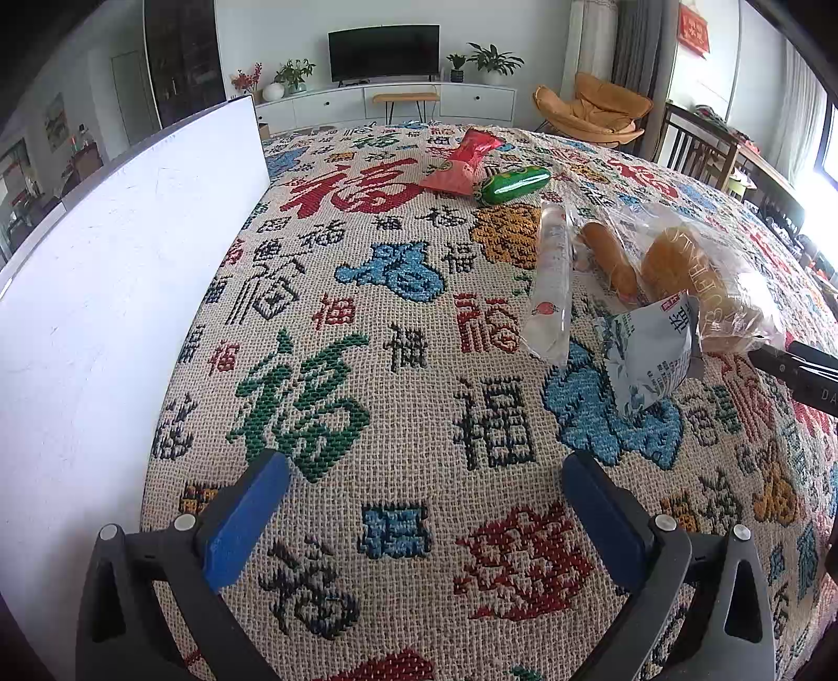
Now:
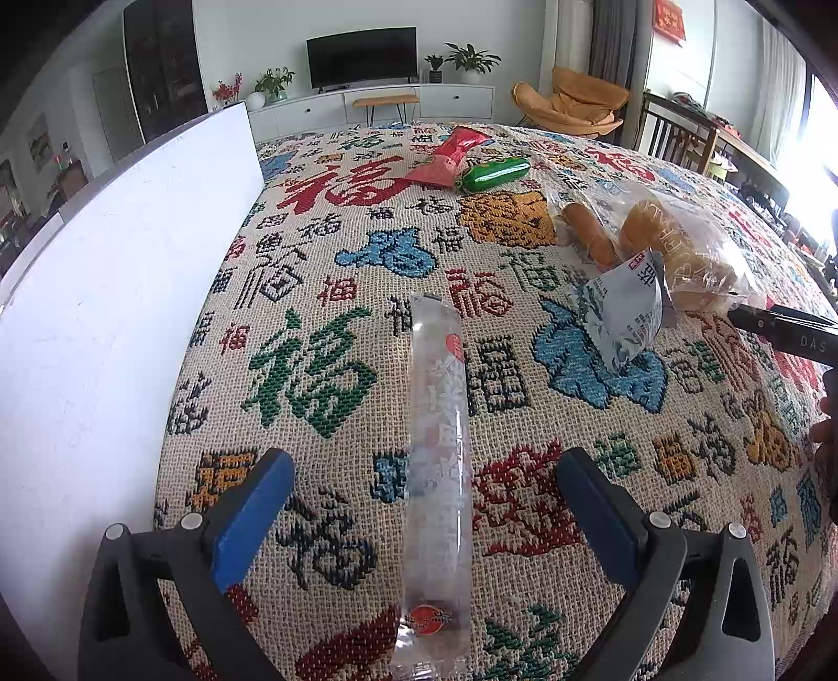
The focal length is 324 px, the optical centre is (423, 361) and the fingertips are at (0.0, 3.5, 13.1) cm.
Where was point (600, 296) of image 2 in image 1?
[626, 334]
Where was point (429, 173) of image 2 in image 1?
[445, 180]
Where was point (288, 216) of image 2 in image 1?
[291, 220]
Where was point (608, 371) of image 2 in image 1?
[622, 421]
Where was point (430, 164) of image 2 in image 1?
[447, 170]
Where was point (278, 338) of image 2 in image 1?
[268, 363]
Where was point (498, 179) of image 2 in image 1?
[519, 191]
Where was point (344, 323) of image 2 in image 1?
[338, 352]
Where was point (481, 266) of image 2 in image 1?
[493, 291]
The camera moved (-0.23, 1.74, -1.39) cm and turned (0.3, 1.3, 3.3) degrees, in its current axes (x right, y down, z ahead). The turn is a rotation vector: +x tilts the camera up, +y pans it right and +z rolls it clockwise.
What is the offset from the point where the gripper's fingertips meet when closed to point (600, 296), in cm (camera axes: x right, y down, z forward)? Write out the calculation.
In image 1: (626, 334)
Lens distortion: too large to triangulate
Depth ≈ 14.5 cm
Right of the camera ≈ 9.0 cm
Down from the camera ≈ -3.3 cm
Offset = (right, down, depth) − fingertips = (9.0, -3.3, 14.5) − (0.0, 3.5, 13.1) = (9.0, -6.8, 1.4) cm
Between the fingers? no
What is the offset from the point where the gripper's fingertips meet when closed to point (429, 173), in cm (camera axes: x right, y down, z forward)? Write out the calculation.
In image 1: (445, 180)
Lens distortion: too large to triangulate
Depth ≈ 24.4 cm
Right of the camera ≈ 0.5 cm
Down from the camera ≈ -16.1 cm
Offset = (right, down, depth) − fingertips = (0.5, -16.1, 24.4) − (0.0, 3.5, 13.1) = (0.5, -19.6, 11.3) cm
Between the fingers? no
